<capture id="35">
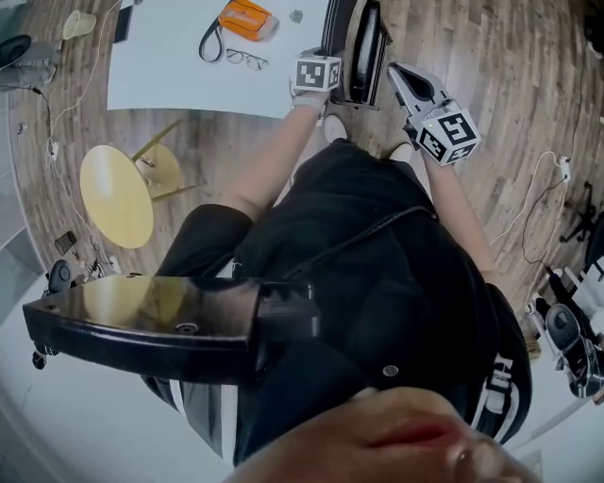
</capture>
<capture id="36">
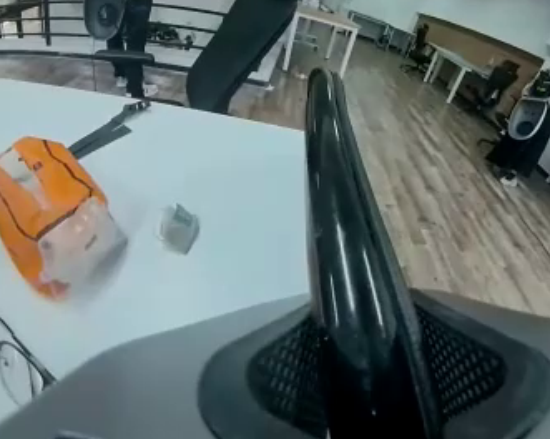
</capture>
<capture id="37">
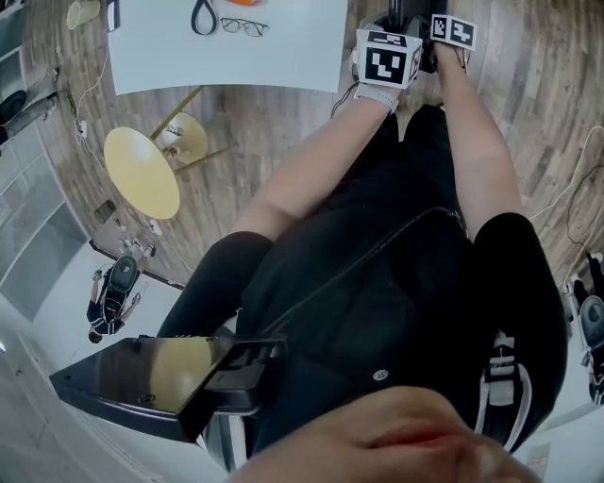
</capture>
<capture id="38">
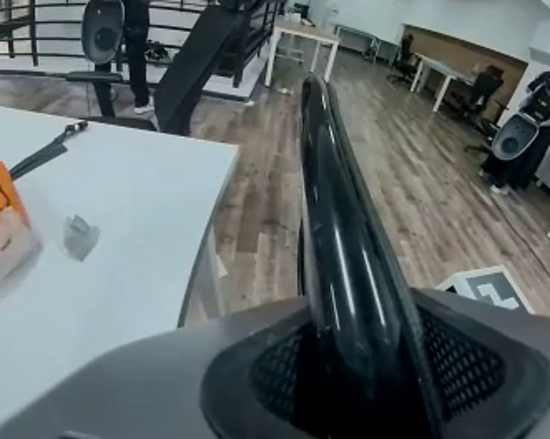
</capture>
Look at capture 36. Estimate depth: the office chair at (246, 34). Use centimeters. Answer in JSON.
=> {"estimate_cm": 67}
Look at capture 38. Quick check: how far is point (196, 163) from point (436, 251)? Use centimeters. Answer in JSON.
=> {"estimate_cm": 142}
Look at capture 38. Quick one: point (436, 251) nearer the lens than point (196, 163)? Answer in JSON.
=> {"estimate": false}
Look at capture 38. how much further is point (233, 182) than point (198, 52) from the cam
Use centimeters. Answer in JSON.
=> {"estimate_cm": 85}
